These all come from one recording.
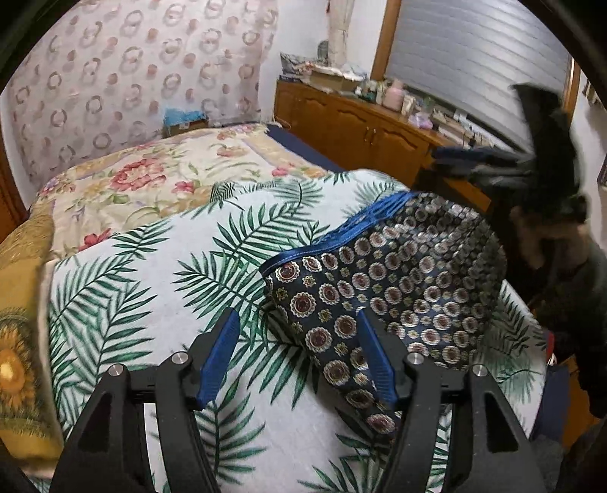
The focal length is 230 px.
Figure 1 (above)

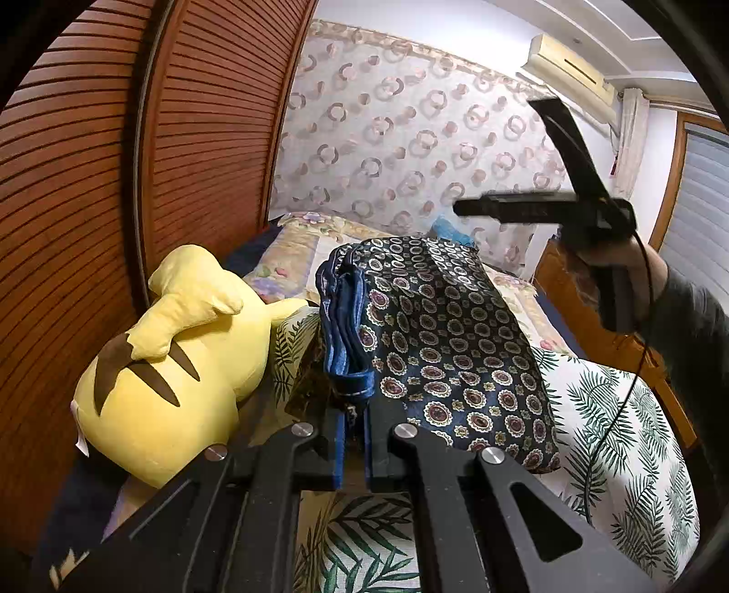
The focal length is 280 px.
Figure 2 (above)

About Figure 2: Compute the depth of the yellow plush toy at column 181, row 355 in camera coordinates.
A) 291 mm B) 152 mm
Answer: A)
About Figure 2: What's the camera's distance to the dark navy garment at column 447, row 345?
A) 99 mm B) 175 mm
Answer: B)
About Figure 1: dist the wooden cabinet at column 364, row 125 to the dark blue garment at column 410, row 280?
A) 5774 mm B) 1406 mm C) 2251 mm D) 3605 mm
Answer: B)
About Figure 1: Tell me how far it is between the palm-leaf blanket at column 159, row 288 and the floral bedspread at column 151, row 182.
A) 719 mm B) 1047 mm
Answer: A)
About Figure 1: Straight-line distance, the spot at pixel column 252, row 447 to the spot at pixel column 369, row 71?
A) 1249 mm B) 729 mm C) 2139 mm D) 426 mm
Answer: C)
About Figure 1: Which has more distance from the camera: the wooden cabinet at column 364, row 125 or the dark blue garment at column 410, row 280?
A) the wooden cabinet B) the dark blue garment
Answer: A)
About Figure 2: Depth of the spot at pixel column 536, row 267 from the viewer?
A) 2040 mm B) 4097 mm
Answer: A)
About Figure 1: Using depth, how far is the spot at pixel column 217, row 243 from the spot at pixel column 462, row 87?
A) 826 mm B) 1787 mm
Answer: B)
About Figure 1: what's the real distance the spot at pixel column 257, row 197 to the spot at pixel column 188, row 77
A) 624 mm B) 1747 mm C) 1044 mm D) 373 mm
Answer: B)
